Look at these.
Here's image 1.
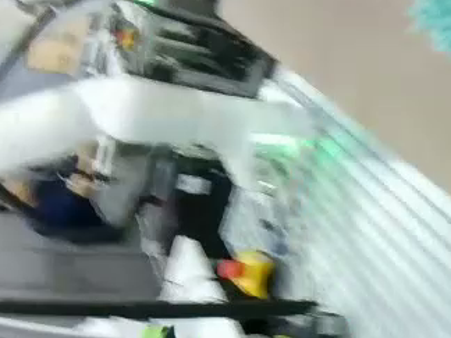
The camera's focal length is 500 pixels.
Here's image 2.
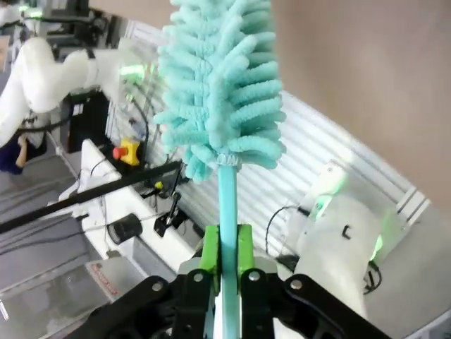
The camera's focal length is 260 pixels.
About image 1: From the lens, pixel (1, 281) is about 384 centimetres away.
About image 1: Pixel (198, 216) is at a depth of 240 centimetres.
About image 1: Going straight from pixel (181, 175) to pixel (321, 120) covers 151 centimetres.
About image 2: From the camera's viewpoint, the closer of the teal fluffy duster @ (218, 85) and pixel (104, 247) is the teal fluffy duster @ (218, 85).
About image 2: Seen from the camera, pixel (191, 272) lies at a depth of 11 centimetres.
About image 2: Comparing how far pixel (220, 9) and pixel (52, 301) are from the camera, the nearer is pixel (220, 9).
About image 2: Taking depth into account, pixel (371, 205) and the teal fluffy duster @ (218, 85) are 48 centimetres apart.
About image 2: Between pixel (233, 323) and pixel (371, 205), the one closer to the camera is pixel (233, 323).
